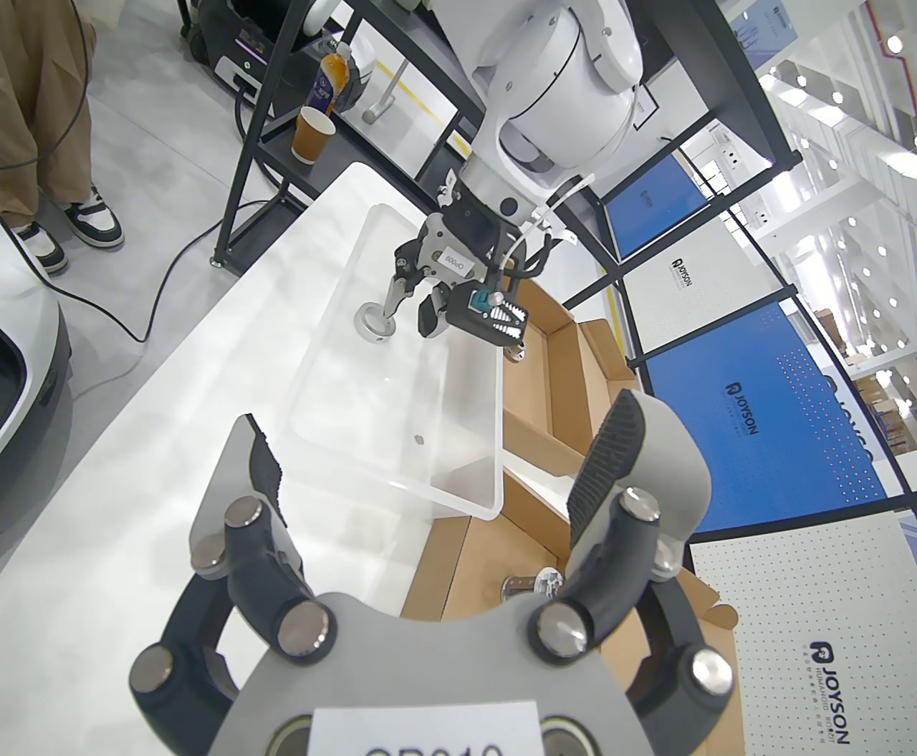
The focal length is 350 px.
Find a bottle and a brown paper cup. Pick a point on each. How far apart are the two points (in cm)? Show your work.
Bottle: pixel (332, 64), depth ≈ 72.6 cm
Brown paper cup: pixel (313, 127), depth ≈ 69.6 cm
Offset across the image ≈ 18.2 cm
Depth offset = 72.6 − 69.6 = 3.0 cm
Total distance = √(offset across the image² + depth offset²) = √(18.2² + 3.0²) = 18.4 cm
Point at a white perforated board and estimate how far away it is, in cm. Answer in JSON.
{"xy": [813, 586], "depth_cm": 123.0}
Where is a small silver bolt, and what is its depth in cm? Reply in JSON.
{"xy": [711, 670], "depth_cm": 5.6}
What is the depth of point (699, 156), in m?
3.170
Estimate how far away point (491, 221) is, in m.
0.284
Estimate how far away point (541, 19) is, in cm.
20.8
